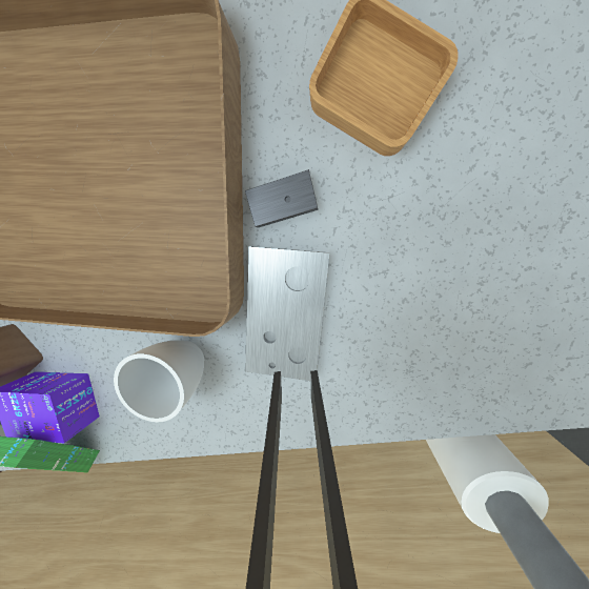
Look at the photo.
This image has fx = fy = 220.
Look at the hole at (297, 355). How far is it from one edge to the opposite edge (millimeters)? About 21 millimetres
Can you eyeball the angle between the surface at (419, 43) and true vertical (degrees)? About 0°
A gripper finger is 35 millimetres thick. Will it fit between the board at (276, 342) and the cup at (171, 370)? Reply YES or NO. YES
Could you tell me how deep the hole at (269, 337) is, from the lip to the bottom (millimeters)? About 7 millimetres
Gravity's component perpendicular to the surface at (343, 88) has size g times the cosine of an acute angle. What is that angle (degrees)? About 0°
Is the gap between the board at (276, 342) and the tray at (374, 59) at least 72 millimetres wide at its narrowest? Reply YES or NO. YES
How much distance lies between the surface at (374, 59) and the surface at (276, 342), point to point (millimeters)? About 286 millimetres
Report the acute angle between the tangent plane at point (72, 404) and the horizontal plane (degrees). About 90°
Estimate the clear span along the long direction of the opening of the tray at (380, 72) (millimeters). About 90 millimetres
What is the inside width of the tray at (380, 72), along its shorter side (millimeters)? About 72 millimetres
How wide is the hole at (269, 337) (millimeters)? About 15 millimetres
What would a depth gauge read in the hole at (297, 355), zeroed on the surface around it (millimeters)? About 4 millimetres
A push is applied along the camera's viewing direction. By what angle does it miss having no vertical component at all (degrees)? About 76°
